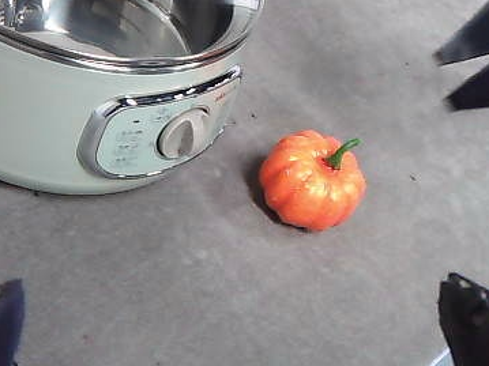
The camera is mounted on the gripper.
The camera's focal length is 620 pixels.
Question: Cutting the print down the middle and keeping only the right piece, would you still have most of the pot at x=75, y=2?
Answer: no

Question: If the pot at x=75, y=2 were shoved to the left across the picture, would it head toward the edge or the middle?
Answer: the edge

